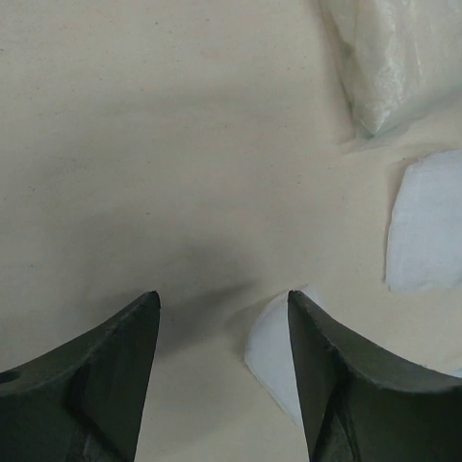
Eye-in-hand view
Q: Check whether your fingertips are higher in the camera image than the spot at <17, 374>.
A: Yes
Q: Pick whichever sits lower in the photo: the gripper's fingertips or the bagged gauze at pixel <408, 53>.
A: The gripper's fingertips
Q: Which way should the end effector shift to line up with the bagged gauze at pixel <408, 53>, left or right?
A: Right!
